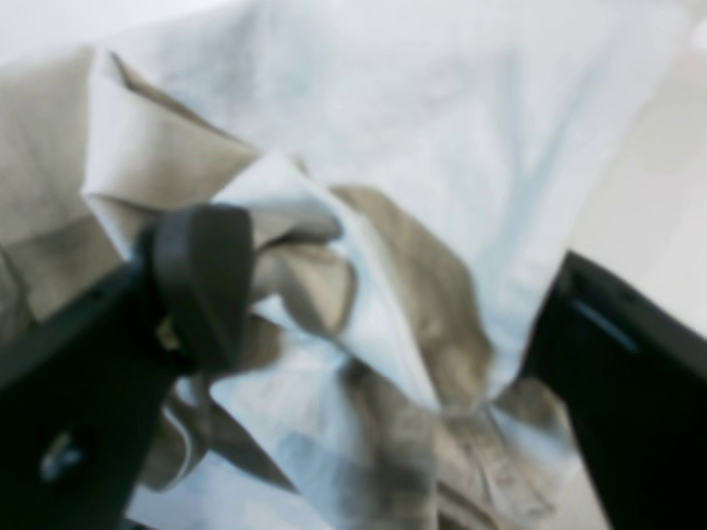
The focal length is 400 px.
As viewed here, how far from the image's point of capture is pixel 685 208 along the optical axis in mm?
94

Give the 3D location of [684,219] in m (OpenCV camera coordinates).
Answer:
(0.081, -0.011, 0.095)

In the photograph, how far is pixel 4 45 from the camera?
0.170 meters

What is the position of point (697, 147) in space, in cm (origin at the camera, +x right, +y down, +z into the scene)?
(8.0, -2.7, 9.1)

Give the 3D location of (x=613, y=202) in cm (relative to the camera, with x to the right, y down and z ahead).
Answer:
(6.6, -1.6, 10.0)

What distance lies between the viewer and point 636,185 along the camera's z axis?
97 millimetres

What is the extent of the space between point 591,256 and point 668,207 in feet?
0.068

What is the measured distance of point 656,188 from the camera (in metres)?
0.096

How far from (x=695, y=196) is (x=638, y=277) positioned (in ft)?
0.075

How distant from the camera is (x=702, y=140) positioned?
0.090 meters

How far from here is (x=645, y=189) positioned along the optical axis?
0.318 ft

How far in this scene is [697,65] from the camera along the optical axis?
0.088 meters

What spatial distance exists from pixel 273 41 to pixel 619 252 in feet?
0.334

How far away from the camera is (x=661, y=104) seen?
0.092 meters

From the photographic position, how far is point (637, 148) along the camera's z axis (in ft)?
0.314
